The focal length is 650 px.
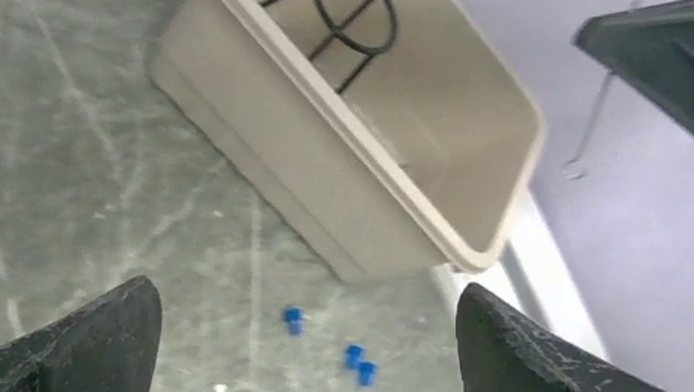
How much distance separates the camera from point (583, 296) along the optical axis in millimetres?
833

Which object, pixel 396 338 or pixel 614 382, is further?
pixel 396 338

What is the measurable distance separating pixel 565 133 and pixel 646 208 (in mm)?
133

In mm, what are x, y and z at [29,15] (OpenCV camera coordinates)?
(-223, -126, 453)

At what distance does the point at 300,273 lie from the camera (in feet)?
1.74

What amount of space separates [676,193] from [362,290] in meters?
0.41

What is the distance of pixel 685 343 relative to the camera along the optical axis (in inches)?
29.66

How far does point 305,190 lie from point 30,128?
193 mm

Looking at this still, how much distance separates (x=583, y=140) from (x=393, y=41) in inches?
15.63

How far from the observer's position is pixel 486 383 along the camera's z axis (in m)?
0.12

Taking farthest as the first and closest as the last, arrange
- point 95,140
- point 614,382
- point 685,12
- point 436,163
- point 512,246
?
point 512,246, point 436,163, point 95,140, point 685,12, point 614,382

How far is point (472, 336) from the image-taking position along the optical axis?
0.426 ft

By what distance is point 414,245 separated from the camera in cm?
46.7

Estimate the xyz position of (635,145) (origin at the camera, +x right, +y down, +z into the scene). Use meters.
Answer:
(0.335, -0.058, 0.762)

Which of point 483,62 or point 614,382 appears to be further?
point 483,62

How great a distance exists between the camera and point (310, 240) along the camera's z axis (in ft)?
1.75

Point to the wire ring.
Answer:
(337, 8)

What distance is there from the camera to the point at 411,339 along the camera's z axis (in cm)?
58.5

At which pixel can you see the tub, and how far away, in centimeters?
[269, 136], 46.6 centimeters
